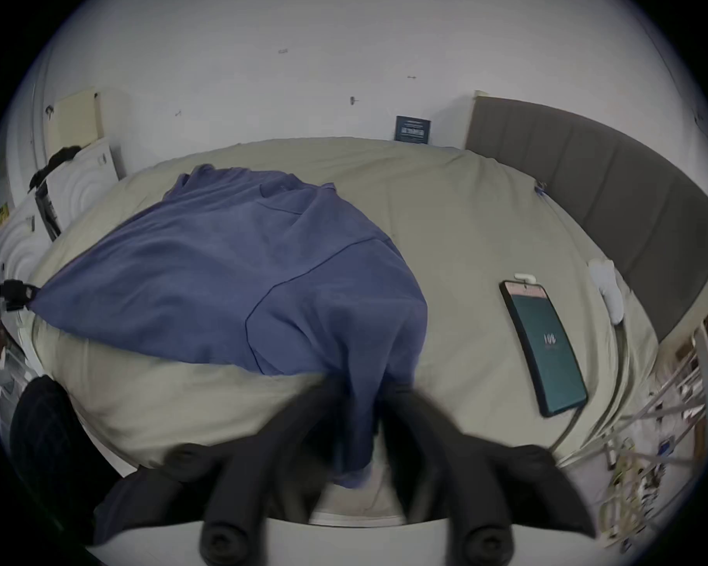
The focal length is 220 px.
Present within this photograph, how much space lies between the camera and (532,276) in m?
0.229

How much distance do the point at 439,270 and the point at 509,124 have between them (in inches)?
30.50

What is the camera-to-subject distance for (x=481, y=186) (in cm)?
42.4

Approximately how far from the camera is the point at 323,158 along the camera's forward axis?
0.496 metres

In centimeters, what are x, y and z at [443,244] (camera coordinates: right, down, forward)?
(11.5, -5.0, 26.6)

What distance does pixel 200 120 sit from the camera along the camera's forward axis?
0.782 meters

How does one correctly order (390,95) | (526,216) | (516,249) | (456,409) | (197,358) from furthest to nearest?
(390,95) > (526,216) > (516,249) > (197,358) > (456,409)

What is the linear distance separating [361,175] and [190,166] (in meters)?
0.596

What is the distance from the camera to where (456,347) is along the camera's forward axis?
16.7cm

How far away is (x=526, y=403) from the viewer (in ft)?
0.418

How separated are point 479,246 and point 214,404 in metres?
0.344

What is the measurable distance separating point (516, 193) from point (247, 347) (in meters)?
0.611

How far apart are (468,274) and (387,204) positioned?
0.167 metres

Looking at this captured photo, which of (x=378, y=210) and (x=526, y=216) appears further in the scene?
(x=526, y=216)

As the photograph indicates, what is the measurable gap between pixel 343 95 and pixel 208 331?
1126 mm

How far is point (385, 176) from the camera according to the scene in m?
0.414

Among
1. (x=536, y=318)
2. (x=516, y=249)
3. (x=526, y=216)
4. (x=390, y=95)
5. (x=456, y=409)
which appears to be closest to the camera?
(x=456, y=409)

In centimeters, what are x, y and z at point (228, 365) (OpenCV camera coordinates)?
(-10.5, 6.8, 15.7)

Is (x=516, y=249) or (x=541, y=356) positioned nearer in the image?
(x=541, y=356)

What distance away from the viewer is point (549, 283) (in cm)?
22.2

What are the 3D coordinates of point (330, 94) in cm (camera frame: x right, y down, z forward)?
(-11.5, -89.0, 78.7)

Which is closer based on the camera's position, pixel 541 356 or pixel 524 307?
pixel 541 356

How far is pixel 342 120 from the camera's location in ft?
2.893
